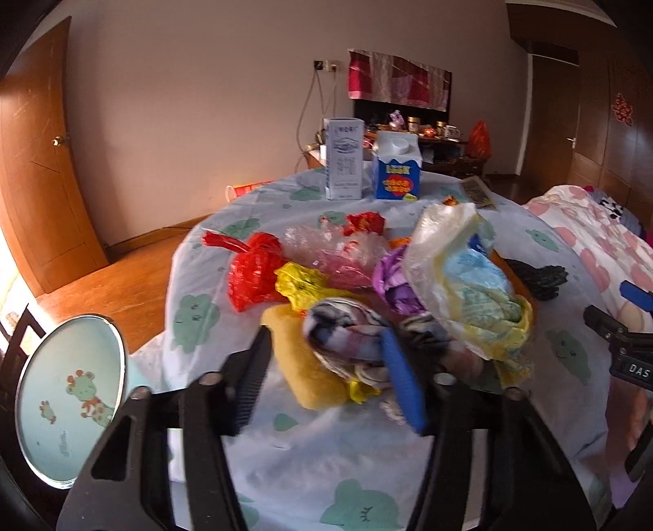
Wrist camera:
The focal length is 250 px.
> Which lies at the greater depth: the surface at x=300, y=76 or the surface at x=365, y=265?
the surface at x=300, y=76
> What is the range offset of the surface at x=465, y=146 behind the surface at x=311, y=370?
roughly 1.53 meters
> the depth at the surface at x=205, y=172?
roughly 1.43 meters
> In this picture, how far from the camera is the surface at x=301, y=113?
roughly 1.45 meters
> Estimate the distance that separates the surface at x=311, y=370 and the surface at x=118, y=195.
roughly 1.82 meters
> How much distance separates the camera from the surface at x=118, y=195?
roughly 1.19 meters
